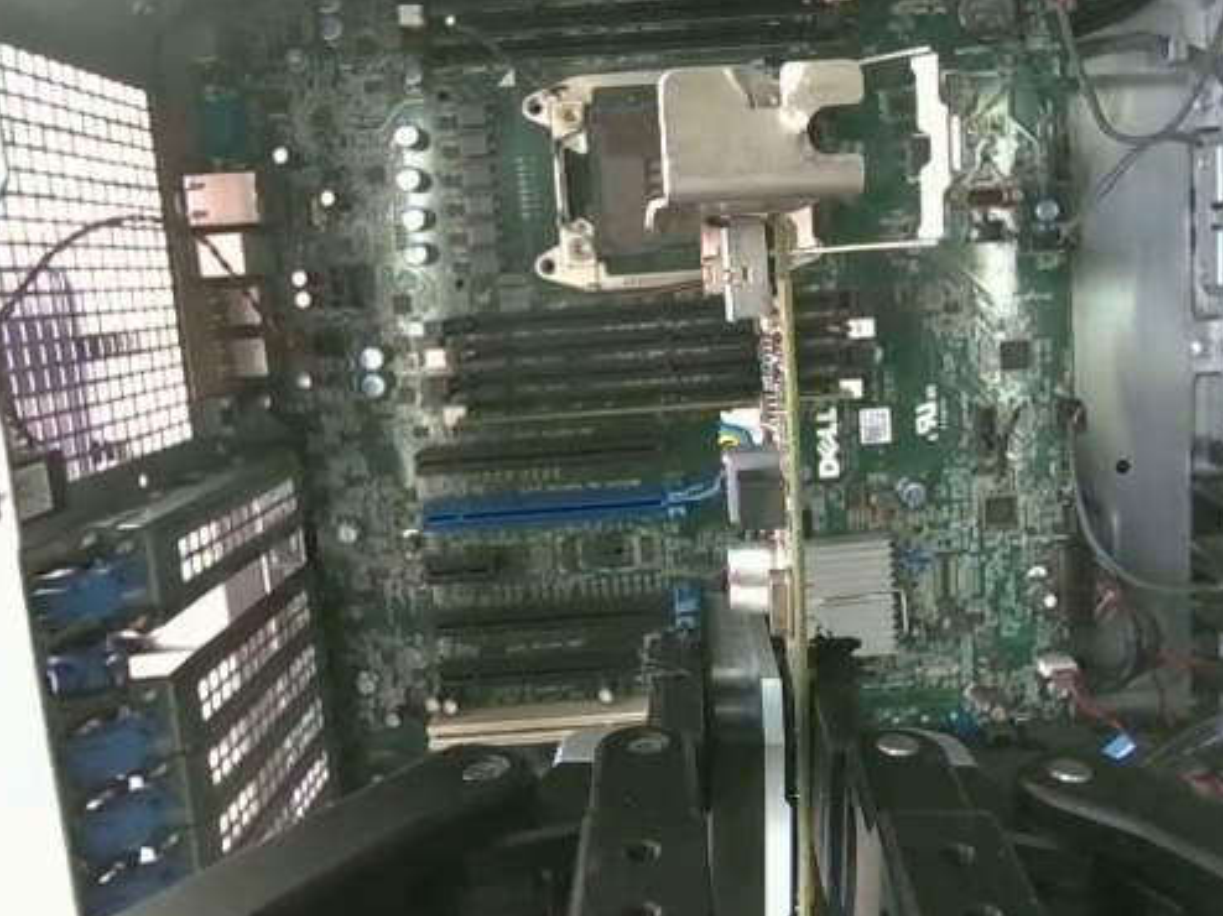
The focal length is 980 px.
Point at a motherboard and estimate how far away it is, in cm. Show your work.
Position in the image: (528, 409)
Edge pixels: (286, 368), (1068, 300)
Size in the image = √((1068 - 286)² + (368 - 300)²) = 785 px
Real size ≈ 28.5 cm
Depth = focal length × real size / size in the image = 980 × 28.5 / 785 = 35.6 cm
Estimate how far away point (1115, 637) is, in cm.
37.1
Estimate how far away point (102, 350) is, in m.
0.270
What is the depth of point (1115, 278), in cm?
37.1
